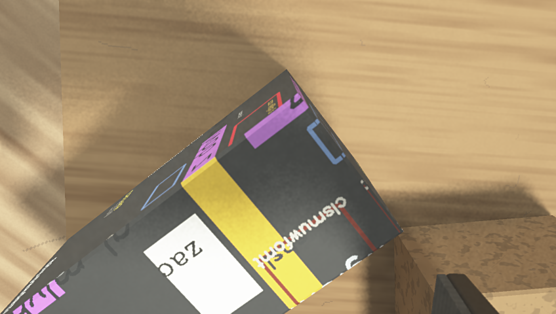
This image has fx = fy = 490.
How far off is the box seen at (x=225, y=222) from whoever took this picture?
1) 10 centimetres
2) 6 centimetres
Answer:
1)
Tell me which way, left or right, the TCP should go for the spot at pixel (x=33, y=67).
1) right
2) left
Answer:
2)
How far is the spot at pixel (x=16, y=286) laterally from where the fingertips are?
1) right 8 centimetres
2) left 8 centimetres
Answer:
2)
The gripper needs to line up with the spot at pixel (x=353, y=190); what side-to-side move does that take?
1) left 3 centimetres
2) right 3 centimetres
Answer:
2)
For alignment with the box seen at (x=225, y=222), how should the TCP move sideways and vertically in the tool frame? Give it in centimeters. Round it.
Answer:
right 0 centimetres, up 1 centimetre
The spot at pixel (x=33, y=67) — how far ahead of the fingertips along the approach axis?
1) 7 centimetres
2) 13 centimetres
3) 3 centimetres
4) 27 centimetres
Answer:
1)
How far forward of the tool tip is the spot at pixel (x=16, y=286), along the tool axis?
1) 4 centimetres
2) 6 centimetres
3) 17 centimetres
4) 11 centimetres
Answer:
2)
